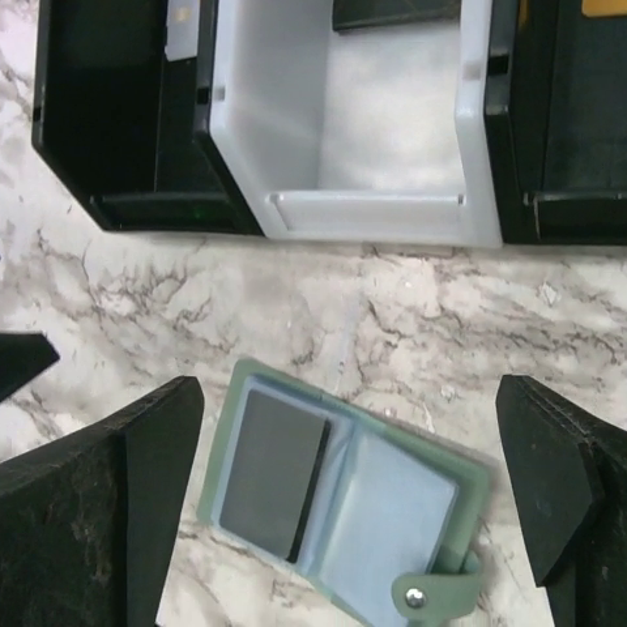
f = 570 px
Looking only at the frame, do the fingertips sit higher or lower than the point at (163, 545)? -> Higher.
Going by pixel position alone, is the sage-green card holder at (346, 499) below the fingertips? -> Yes.
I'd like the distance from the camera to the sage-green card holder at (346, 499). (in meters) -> 0.297 m.
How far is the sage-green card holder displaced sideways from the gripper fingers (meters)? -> Left 0.008 m.
